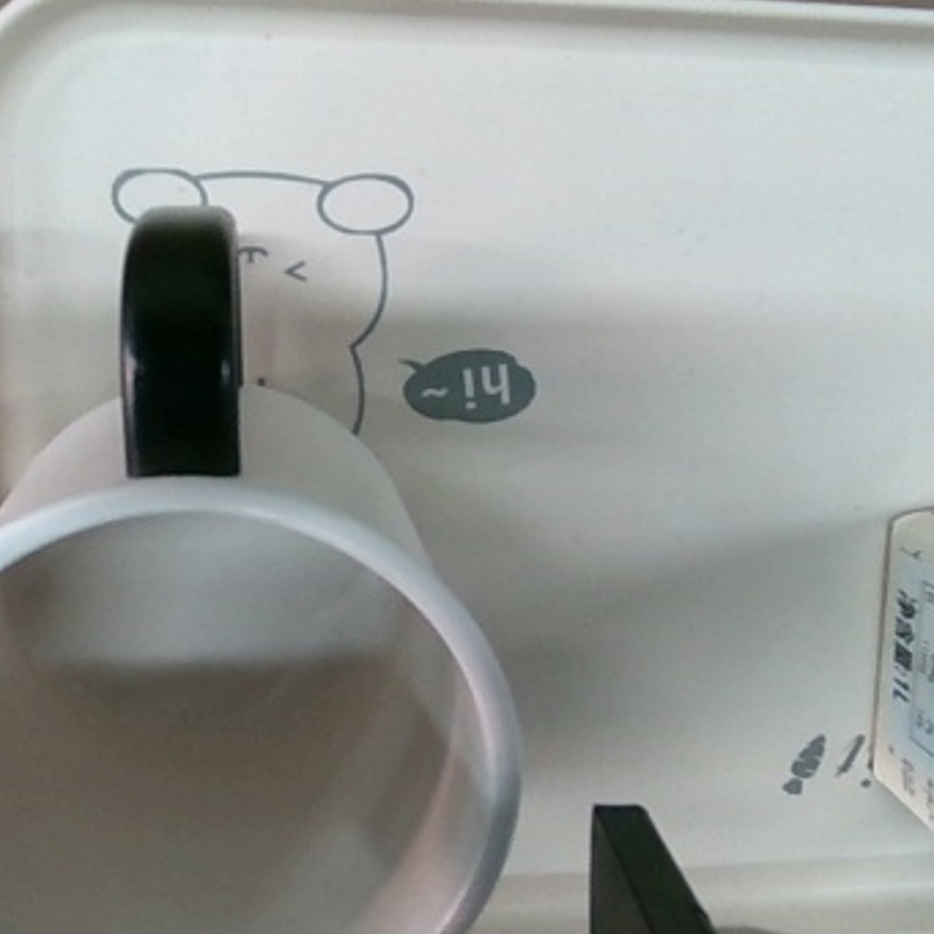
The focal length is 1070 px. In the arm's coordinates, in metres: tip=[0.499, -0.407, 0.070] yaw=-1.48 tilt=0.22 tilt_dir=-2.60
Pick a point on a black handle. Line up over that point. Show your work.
Black handle: pixel (187, 308)
Where the gripper would land: (269, 616)
Gap right in the image ~ -0.010 m
Gap up in the image ~ 0.081 m
Image right, in the arm's axes = (cos(yaw), sin(yaw)) = (cos(-1.48), sin(-1.48)) = (0.091, -0.996)
Image up, in the arm's axes = (-sin(yaw), cos(yaw)) = (0.996, 0.091)
Move = gap right * image right + gap up * image up = -0.010 * (0.091, -0.996) + 0.081 * (0.996, 0.091) = (0.080, 0.017) m
New position = tip + move = (0.499, -0.407) + (0.080, 0.017) = (0.579, -0.390) m
Distance to move = sqrt(0.080**2 + 0.017**2) = 0.082 m
Already lined up (within 0.02 m)? 0.082 >= 0.02, so no
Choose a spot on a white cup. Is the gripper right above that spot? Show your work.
White cup: pixel (187, 784)
Where the gripper would land: (269, 616)
Gap right in the image ~ -0.019 m
Gap up in the image ~ -0.024 m
Image right, in the arm's axes = (cos(yaw), sin(yaw)) = (cos(-1.48), sin(-1.48)) = (0.091, -0.996)
Image up, in the arm's axes = (-sin(yaw), cos(yaw)) = (0.996, 0.091)
Move = gap right * image right + gap up * image up = -0.019 * (0.091, -0.996) + (-0.024) * (0.996, 0.091) = (-0.026, 0.017) m
New position = tip + move = (0.499, -0.407) + (-0.026, 0.017) = (0.473, -0.390) m
Distance to move = sqrt((-0.026)**2 + 0.017**2) = 0.031 m
Lined up (within 0.02 m)? 0.031 >= 0.02, so no
